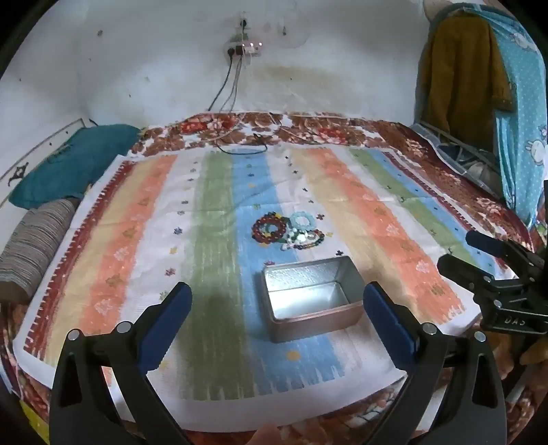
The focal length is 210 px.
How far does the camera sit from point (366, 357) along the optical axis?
0.784ft

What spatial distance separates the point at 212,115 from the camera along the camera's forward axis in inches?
37.37

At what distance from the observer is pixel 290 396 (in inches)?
7.79

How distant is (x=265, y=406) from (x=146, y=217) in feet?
1.576

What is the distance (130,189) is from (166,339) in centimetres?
66.3

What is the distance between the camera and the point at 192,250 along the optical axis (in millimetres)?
392

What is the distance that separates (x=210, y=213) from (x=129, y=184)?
369mm

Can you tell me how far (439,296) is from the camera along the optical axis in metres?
0.323

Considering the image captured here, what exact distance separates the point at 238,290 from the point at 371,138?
1023 millimetres

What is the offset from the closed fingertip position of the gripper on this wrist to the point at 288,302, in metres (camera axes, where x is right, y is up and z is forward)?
(0.018, -0.088, 0.192)

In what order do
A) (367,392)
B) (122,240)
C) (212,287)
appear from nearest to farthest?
1. (367,392)
2. (212,287)
3. (122,240)

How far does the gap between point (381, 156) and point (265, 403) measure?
0.999 m

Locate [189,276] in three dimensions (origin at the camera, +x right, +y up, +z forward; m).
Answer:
(-0.156, -0.090, 0.343)

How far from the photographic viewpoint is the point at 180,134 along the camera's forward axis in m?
0.863

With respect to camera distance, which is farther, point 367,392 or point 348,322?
point 348,322

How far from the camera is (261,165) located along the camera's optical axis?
2.261 ft

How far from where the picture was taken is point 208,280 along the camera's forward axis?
0.342 metres

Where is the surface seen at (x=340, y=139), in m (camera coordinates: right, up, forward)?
(0.311, 0.426, 0.940)

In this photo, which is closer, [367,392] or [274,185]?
[367,392]

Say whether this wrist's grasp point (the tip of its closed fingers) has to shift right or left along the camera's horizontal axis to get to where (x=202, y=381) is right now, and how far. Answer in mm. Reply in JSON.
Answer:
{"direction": "left", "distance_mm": 98}

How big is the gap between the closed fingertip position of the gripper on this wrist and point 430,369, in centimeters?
10.2

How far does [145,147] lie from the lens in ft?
2.540

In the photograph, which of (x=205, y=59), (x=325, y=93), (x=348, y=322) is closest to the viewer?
(x=348, y=322)

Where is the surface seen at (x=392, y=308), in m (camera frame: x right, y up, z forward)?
(0.052, -0.038, 0.081)

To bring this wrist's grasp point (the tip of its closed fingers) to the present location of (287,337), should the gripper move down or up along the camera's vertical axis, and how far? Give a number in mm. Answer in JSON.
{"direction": "down", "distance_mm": 115}

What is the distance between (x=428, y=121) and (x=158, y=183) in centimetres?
154.6

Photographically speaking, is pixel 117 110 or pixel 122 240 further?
pixel 117 110
